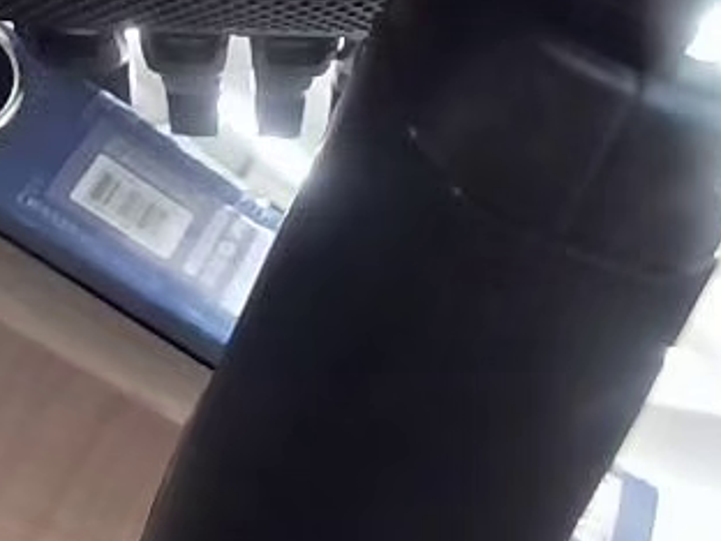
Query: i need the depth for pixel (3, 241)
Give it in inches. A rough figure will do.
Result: Pixel (3, 241) sits about 6 in away.
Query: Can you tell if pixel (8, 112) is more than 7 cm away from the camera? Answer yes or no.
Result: yes
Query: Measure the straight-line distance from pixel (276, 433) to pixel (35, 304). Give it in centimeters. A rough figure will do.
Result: The distance is about 11 cm.
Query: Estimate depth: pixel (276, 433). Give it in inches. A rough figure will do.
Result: 2 in, roughly.
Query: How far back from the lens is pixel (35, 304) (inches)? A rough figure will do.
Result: The camera is 6 in from pixel (35, 304).
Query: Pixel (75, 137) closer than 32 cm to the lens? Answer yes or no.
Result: yes
